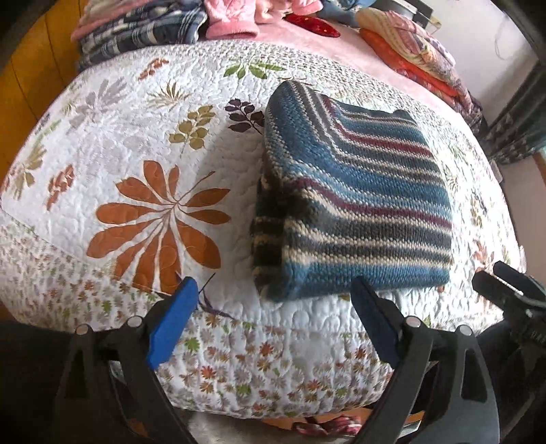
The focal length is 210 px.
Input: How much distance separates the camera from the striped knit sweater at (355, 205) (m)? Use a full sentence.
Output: The range from the camera to the striped knit sweater at (355, 205) is 0.183 m.
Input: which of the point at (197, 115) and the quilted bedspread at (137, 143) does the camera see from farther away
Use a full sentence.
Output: Depth comparison of the point at (197, 115) and the quilted bedspread at (137, 143): the farther is the point at (197, 115).
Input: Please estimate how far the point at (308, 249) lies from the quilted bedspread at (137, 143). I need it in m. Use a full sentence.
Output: The segment joining the point at (308, 249) and the quilted bedspread at (137, 143) has a length of 0.263 m.
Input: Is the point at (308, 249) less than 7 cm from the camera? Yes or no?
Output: no
